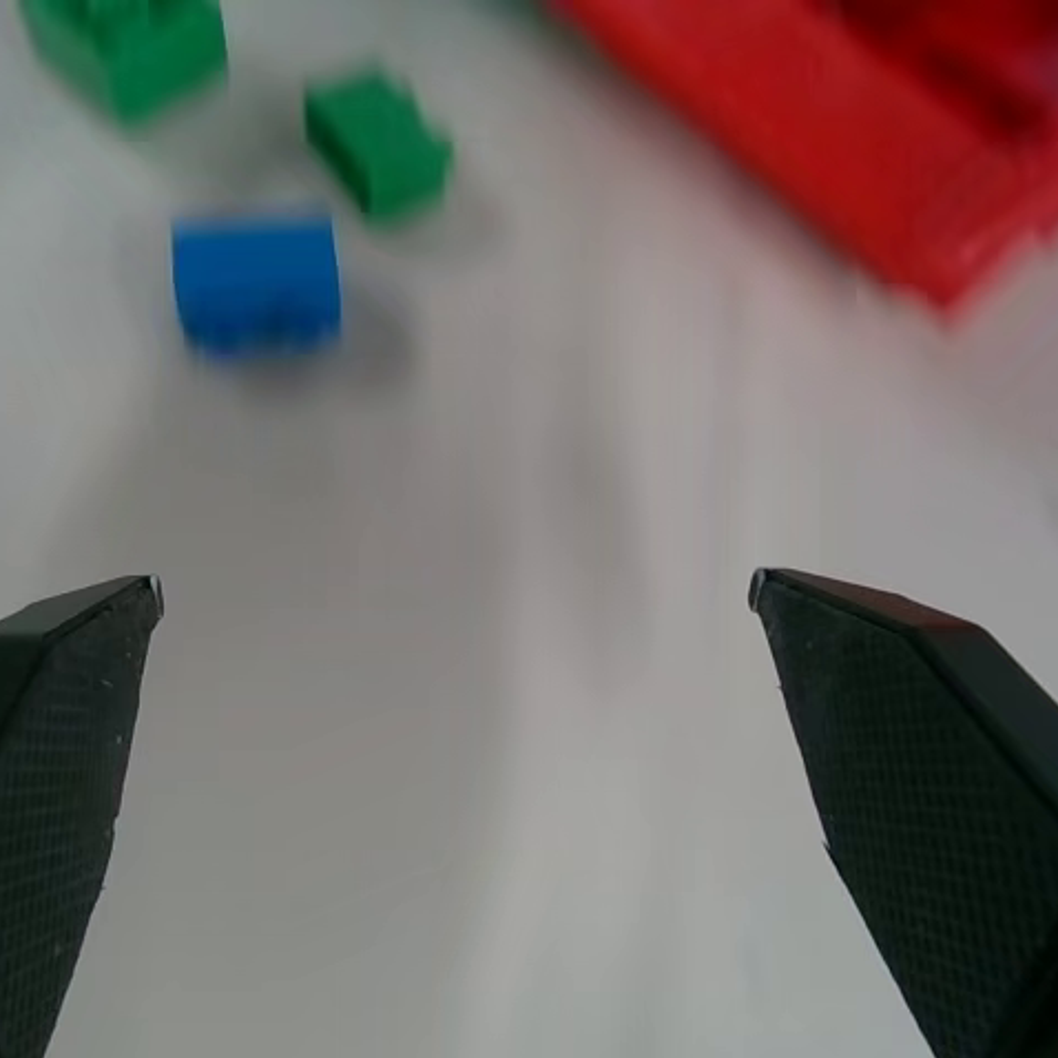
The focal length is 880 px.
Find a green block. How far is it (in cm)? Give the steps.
Pixel: (366, 122)
Edges: (334, 83), (427, 204)
Apparent size = √((427 - 334)² + (204 - 83)²) = 153 px
Physical size ≈ 3.2 cm
Distance = focal length · physical size / apparent size = 880 · 3.2 / 153 = 18.4 cm
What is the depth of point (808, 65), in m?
0.168
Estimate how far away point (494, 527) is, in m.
0.170
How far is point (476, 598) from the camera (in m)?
0.163
